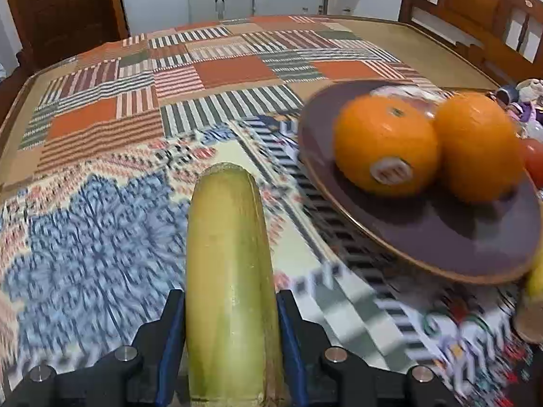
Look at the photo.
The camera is 0.13m above the bed.
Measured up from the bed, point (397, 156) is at 0.05m.
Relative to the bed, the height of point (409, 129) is 0.06m.
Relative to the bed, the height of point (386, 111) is 0.06m.
